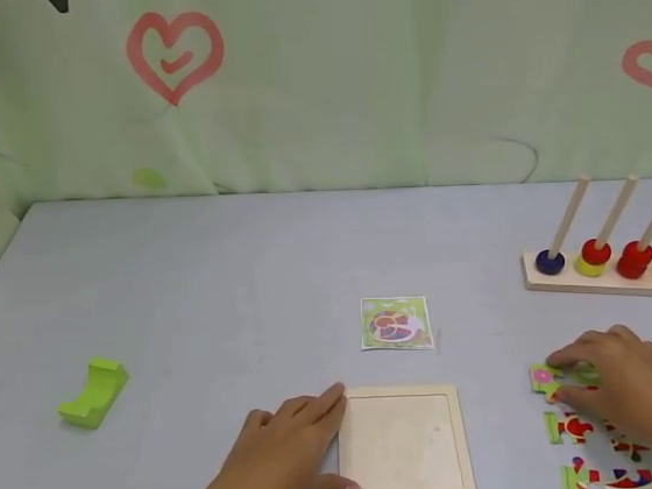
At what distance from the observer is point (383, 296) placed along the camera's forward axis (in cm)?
61.4

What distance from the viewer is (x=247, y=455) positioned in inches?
16.96

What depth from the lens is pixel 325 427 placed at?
0.483m

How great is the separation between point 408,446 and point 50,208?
0.546 meters

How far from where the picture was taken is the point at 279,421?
46.9 cm

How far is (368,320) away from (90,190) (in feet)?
1.363

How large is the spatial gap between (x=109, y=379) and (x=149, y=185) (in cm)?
29.4

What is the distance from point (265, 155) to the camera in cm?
69.6

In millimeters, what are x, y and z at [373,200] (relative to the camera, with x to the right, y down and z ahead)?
(61, -63, 725)

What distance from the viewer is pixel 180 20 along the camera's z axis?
0.576m

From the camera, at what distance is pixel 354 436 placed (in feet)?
1.679

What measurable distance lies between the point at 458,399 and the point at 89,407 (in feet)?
1.093

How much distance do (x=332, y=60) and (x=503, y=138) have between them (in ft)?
0.764

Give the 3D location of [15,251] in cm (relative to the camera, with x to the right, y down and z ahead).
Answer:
(-36.3, 0.8, 67.4)

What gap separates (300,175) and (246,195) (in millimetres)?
82

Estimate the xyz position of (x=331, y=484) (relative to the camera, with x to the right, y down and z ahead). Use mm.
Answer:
(5, 208, 458)

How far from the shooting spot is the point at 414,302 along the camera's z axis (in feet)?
1.983

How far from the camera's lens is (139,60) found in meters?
0.575
